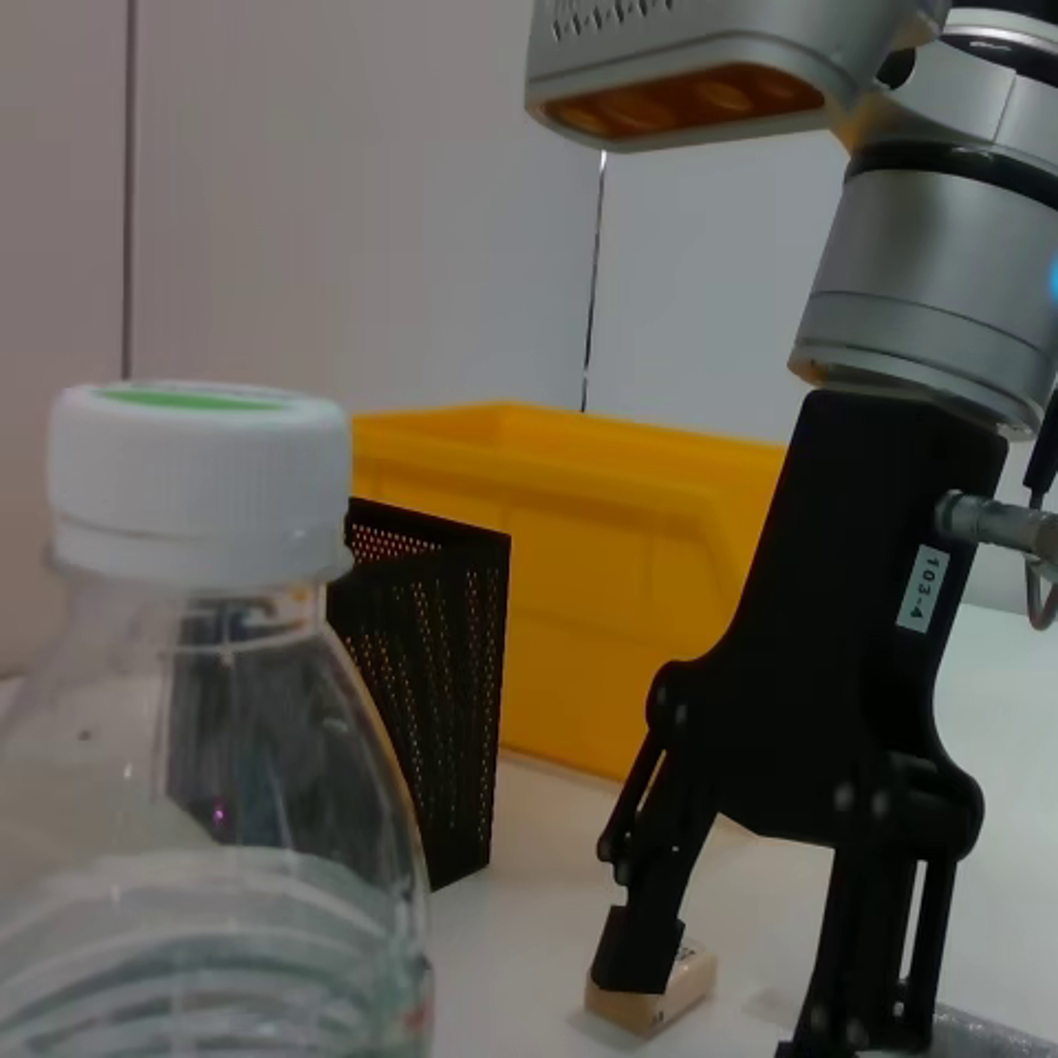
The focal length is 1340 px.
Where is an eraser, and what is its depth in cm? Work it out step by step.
Pixel: (655, 1006)
Opposite edges: (598, 1018), (715, 971)
Apparent span = √((715 − 598)² + (1018 − 971)²) = 126 px
Actual span ≈ 3.4 cm
Depth = focal length × actual span ÷ apparent span = 1340 × 3.4 ÷ 126 = 36.2 cm
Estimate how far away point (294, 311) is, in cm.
67.8
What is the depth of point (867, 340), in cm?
29.3
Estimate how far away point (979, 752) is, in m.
0.591
